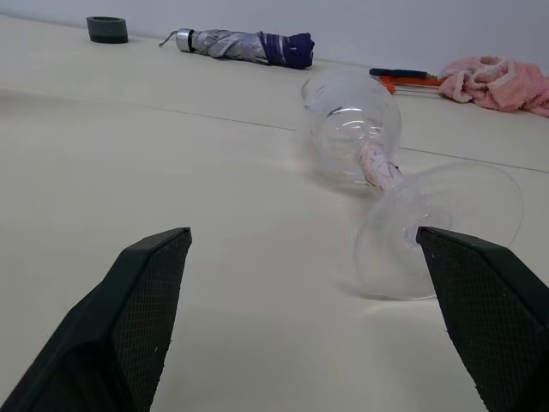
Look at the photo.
**Question:** distance from camera to point (437, 242) in inches?
**Answer:** Roughly 3.7 inches

**Question:** distance from camera to point (111, 18) in inches?
**Answer:** Roughly 23.3 inches

**Question:** distance from camera to point (502, 281) in inches?
**Answer:** Roughly 2.6 inches

